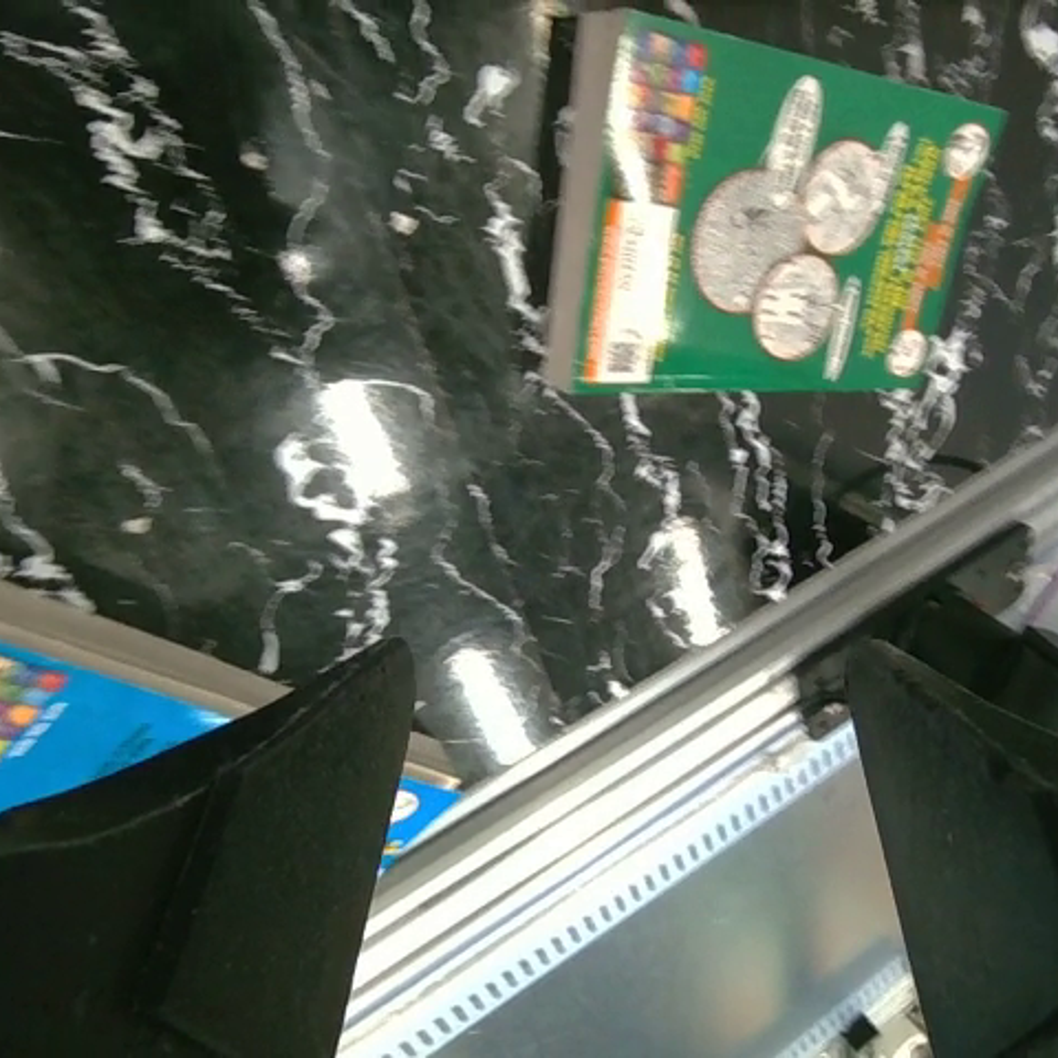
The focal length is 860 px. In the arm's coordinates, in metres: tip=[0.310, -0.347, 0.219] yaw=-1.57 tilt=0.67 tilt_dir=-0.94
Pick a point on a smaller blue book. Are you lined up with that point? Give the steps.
Smaller blue book: at (29, 715)
Where the gripper would land if lowered vertically: (329, 358)
Offset right in the picture ≈ -0.114 m
Offset up in the picture ≈ -0.091 m
Picture right, in the arm's axes = (cos(yaw), sin(yaw)) = (cos(-1.57), sin(-1.57)) = (0.001, -1.000)
Picture up, in the arm's axes = (-sin(yaw), cos(yaw)) = (1.000, 0.001)
Move = offset right * picture right + offset up * picture up = -0.114 * (0.001, -1.000) + (-0.091) * (1.000, 0.001) = (-0.091, 0.114) m
New position = tip + move = (0.310, -0.347) + (-0.091, 0.114) = (0.219, -0.233) m
Distance to move = sqrt((-0.091)^2 + 0.114^2) = 0.146 m
Lined up (within 0.02 m)? 0.146 >= 0.02, so no
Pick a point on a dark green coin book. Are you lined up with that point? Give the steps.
Dark green coin book: at (772, 210)
Where the gripper would land if lowered vertically: (329, 358)
Offset right in the picture ≈ 0.170 m
Offset up in the picture ≈ 0.043 m
Picture right, in the arm's axes = (cos(yaw), sin(yaw)) = (cos(-1.57), sin(-1.57)) = (0.001, -1.000)
Picture up, in the arm's axes = (-sin(yaw), cos(yaw)) = (1.000, 0.001)
Move = offset right * picture right + offset up * picture up = 0.170 * (0.001, -1.000) + 0.043 * (1.000, 0.001) = (0.043, -0.170) m
New position = tip + move = (0.310, -0.347) + (0.043, -0.170) = (0.353, -0.517) m
Distance to move = sqrt(0.043^2 + (-0.170)^2) = 0.175 m
Lined up (within 0.02 m)? 0.175 >= 0.02, so no
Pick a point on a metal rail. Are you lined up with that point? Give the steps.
Metal rail: at (827, 609)
Where the gripper would land if lowered vertically: (329, 358)
Offset right in the picture ≈ 0.262 m
Offset up in the picture ≈ -0.190 m
Picture right, in the arm's axes = (cos(yaw), sin(yaw)) = (cos(-1.57), sin(-1.57)) = (0.001, -1.000)
Picture up, in the arm's axes = (-sin(yaw), cos(yaw)) = (1.000, 0.001)
Move = offset right * picture right + offset up * picture up = 0.262 * (0.001, -1.000) + (-0.190) * (1.000, 0.001) = (-0.190, -0.262) m
New position = tip + move = (0.310, -0.347) + (-0.190, -0.262) = (0.120, -0.609) m
Distance to move = sqrt((-0.190)^2 + (-0.262)^2) = 0.324 m
Lined up (within 0.02 m)? 0.324 >= 0.02, so no
